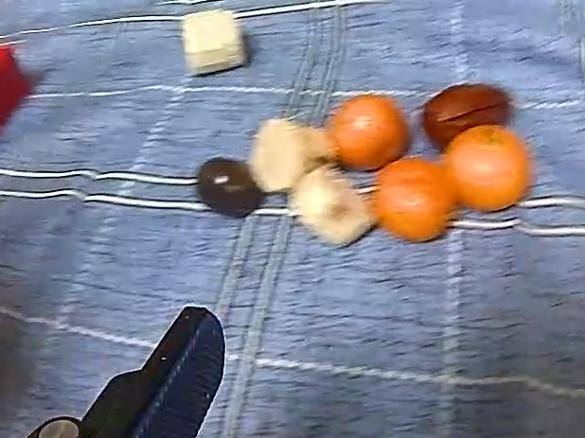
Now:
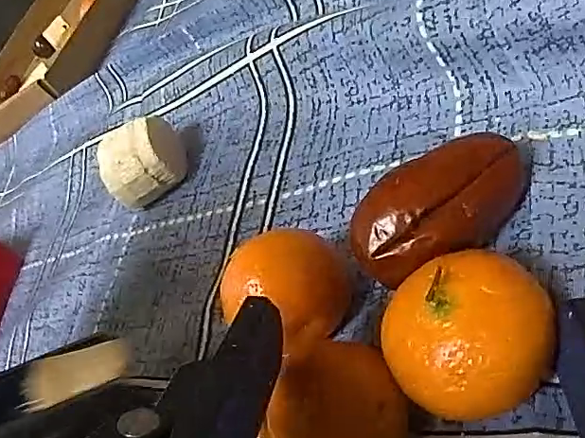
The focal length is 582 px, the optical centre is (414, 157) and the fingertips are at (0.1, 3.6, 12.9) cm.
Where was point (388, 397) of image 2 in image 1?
[448, 183]
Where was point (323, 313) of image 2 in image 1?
[397, 146]
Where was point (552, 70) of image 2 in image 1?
[527, 72]
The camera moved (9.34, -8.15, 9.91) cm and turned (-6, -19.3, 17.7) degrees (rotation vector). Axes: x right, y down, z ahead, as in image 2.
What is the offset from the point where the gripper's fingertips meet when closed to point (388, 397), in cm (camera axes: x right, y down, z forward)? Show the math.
In image 1: (448, 183)
Lens distortion: noticeable, but triangulation still works here
With the camera's turn undone = (448, 183) rotated by (6, 19.3, -17.7) degrees = (651, 77)
Shift in y = 77 - 397 = -320 px
Pixels from centre = 77 - 157 = -80 px
Depth = (focal length * move down - pixels from centre * move ahead) / shift = (582 * (-8.15) - (-80) * 9.91) / (-320) = (-4743.3 - (-792.8)) / (-320) = -3950.5 / (-320) = 12.3 cm
Right of the camera ~ -0.6 cm
Down from the camera ~ 5.4 cm
Offset = (right, down, depth) - fingertips = (-0.6, 5.4, 12.3) - (0.1, 3.6, 12.9) = (-0.7, 1.8, -0.6) cm
Between the fingers? maybe
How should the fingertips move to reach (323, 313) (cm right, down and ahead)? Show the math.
In image 1: (397, 146)
Lens distortion: small
With the camera's turn undone = (397, 146) rotated by (6, 19.3, -17.7) degrees = (584, 58)
Shift in x = 584 - 323 = 261 px
Pixels from centre = 584 - 414 = 170 px
Depth = (focal length * move right - pixels from centre * move ahead) / shift = (582 * 9.34 - 170 * 9.91) / 261 = (5435.88 - 1684.7) / 261 = 3751.18 / 261 = 14.4 cm
Right of the camera = (x - centre x) * depth / focal length = (323 - 414) * 14.4 / 582 = -2.3 cm
Down from the camera = (y - centre y) * depth / focal length = (313 - 157) * 14.4 / 582 = 3.9 cm
Offset = (right, down, depth) - fingertips = (-2.3, 3.9, 14.4) - (0.1, 3.6, 12.9) = (-2.4, 0.3, 1.5) cm
Between the fingers? maybe
